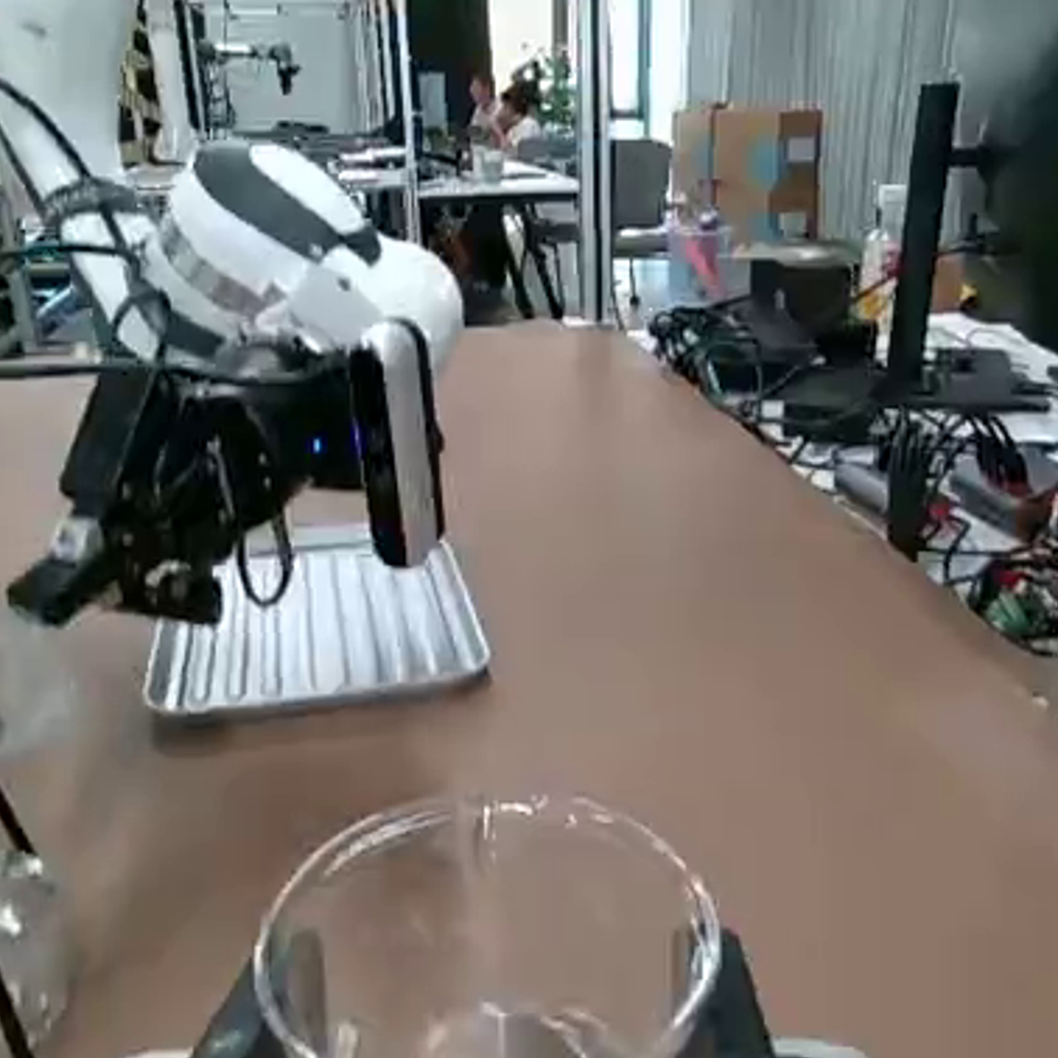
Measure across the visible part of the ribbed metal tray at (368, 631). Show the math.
Actual size ≈ 20.2 cm
Edges: (154, 640), (470, 597)
Size in pixels = √((470 − 154)² + (640 − 597)²) = 319 px
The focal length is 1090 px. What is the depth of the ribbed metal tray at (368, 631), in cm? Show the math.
Distance = focal length × actual size ÷ size in pixels = 1090 × 20.2 ÷ 319 = 69.0 cm
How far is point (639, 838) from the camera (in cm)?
16.3
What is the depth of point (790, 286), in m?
1.387
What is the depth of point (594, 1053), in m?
0.177
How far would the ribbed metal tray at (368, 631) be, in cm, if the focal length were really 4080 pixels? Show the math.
Distance = focal length × actual size ÷ size in pixels = 4080 × 20.2 ÷ 319 = 258.4 cm
